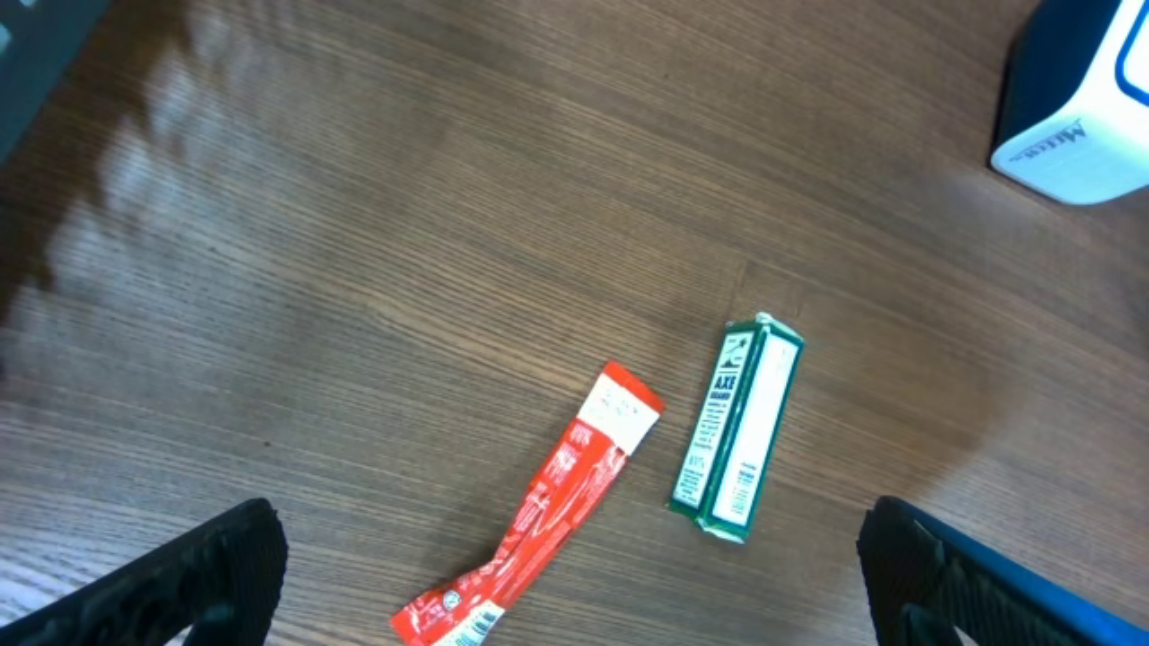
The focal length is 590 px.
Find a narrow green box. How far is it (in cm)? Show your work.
Position in the image: (720, 483)
Edges: (705, 531), (774, 319)
Span in pixels = √((774 - 705)² + (531 - 319)²) = 223 px
Real span ≈ 9.9 cm
Distance from the camera = focal length × real span / span in pixels = 590 × 9.9 / 223 = 26.2 cm
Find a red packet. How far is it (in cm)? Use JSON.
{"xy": [449, 618], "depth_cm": 23.8}
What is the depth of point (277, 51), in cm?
25.4
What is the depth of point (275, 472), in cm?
23.5
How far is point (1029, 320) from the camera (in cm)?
35.3
